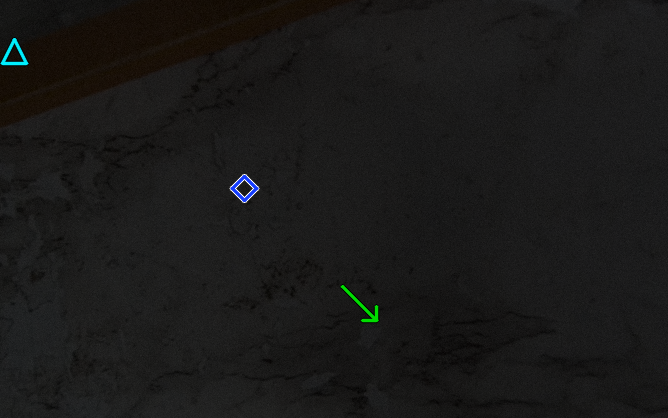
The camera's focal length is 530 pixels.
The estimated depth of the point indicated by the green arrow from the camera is 0.170 metres.
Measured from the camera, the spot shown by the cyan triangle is 0.172 metres away.
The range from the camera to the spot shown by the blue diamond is 0.180 metres.
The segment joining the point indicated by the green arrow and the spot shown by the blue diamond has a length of 0.060 metres.
